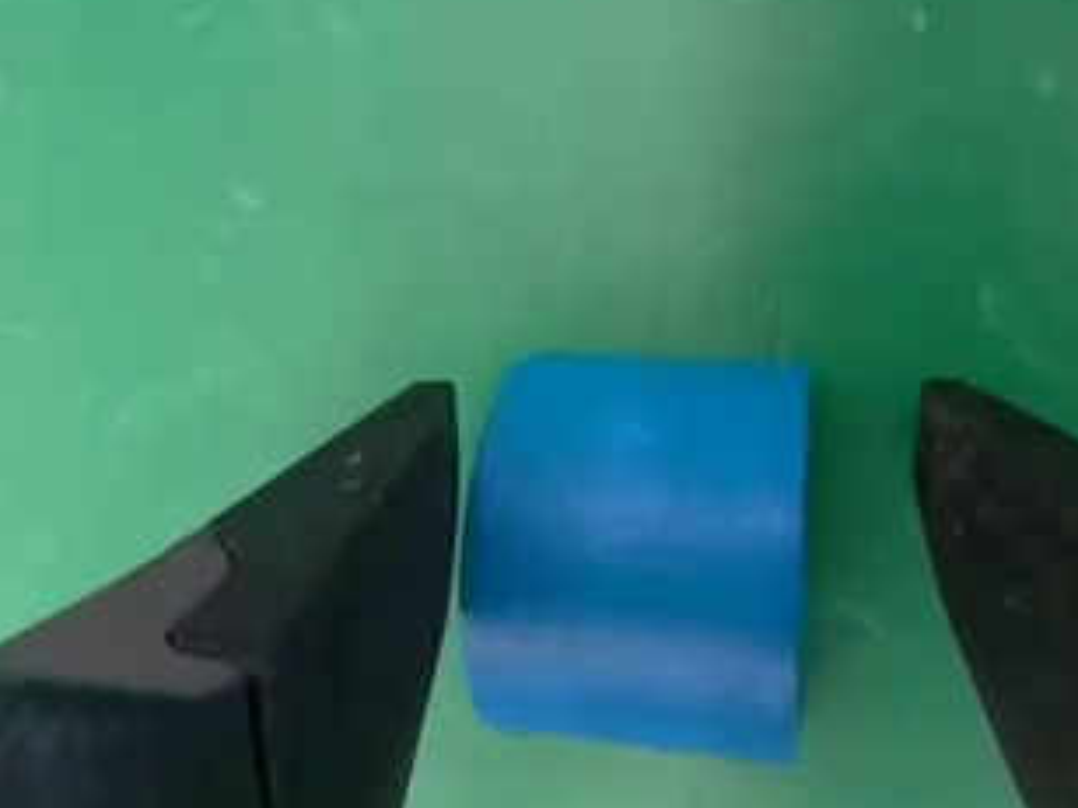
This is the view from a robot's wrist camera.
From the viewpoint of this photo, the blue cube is 9.4 cm away.
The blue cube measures 2.9 cm across.
